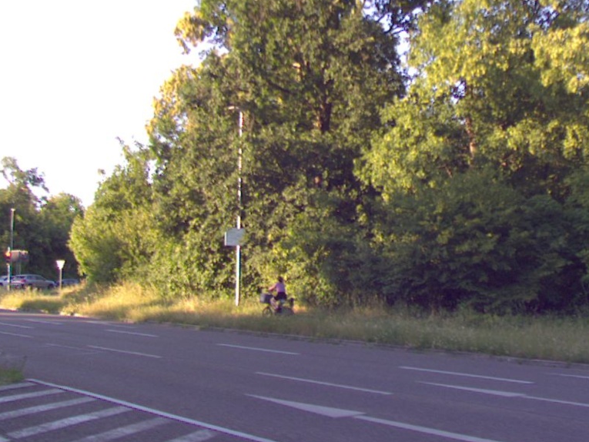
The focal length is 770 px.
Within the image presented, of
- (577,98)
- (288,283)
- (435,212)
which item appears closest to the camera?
(435,212)

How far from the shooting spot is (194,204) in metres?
35.7

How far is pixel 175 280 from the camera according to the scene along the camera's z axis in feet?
135

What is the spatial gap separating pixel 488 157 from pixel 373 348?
12.7 metres

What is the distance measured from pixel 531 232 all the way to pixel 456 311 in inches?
153

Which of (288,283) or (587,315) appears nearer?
(587,315)

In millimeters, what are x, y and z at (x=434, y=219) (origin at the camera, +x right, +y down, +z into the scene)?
(4818, -50, 25992)

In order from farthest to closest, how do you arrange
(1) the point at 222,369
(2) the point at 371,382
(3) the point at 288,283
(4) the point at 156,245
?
(4) the point at 156,245, (3) the point at 288,283, (1) the point at 222,369, (2) the point at 371,382

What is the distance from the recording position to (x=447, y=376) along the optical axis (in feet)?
44.8

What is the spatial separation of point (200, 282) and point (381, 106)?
12.1m

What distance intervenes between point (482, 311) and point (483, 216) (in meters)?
3.22

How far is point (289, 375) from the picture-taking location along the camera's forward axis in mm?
13125

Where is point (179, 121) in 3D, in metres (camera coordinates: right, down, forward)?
(-6.22, -5.27, 42.94)

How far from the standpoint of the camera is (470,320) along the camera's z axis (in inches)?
975

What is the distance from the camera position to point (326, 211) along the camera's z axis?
29935 millimetres

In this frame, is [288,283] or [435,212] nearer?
[435,212]

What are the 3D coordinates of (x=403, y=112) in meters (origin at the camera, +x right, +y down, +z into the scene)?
(4.33, -4.12, 30.22)

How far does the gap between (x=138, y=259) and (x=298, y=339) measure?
1005 inches

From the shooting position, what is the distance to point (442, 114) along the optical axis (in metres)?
30.6

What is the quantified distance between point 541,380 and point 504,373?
3.64ft

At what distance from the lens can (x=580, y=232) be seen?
2540 cm

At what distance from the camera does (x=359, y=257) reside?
28.2 m

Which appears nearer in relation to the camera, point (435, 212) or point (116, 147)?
point (435, 212)
